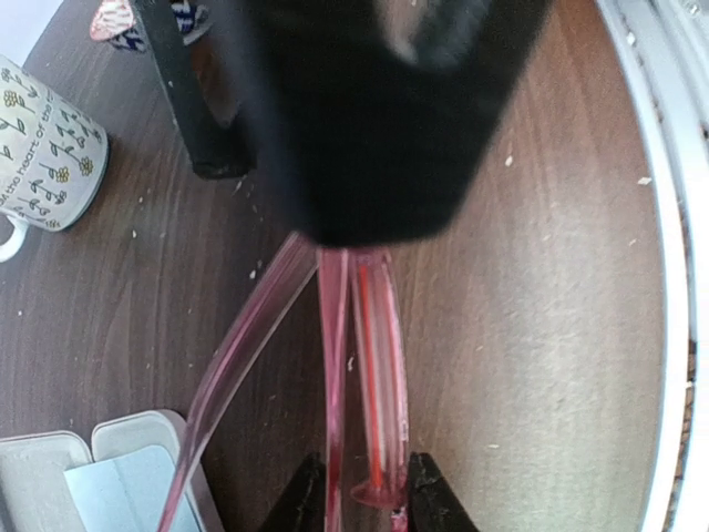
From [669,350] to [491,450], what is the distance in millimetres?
89

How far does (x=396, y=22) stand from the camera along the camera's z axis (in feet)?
0.608

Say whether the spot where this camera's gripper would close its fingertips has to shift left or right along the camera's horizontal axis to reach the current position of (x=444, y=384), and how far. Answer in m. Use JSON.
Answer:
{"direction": "right", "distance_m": 0.031}

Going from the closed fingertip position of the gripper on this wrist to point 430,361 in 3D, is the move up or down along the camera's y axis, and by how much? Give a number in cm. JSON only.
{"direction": "up", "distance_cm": 2.0}

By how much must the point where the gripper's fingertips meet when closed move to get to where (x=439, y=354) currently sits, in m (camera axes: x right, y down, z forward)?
(0.028, -0.023, 0.050)

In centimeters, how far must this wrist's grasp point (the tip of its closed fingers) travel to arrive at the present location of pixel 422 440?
5.1

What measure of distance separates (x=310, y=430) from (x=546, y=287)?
0.374 ft

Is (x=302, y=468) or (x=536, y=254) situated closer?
(x=302, y=468)

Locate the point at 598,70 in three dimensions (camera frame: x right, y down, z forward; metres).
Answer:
(0.125, -0.111, 0.151)

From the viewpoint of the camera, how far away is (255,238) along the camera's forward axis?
0.561 feet

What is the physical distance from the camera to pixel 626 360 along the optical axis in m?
0.125

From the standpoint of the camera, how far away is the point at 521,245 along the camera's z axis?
0.473 ft

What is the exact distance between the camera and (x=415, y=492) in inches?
2.93

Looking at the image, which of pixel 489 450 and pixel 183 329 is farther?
pixel 183 329

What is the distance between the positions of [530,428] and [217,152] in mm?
145

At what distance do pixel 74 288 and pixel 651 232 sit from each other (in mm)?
327

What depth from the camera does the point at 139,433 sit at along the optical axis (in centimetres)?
15.7

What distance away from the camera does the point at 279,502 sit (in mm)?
67

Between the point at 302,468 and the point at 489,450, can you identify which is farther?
the point at 489,450

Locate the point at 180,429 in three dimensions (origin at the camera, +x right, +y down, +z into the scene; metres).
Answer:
(-0.086, 0.071, 0.151)

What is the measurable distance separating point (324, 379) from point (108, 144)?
22.0cm

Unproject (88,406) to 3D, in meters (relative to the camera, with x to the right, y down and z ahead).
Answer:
(-0.169, 0.079, 0.176)

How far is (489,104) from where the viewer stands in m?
0.029

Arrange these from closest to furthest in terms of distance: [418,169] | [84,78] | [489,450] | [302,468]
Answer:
[418,169], [302,468], [489,450], [84,78]

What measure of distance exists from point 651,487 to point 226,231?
0.761 ft

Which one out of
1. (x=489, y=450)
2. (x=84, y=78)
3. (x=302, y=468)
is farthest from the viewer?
(x=84, y=78)

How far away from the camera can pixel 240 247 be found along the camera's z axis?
17.2 centimetres
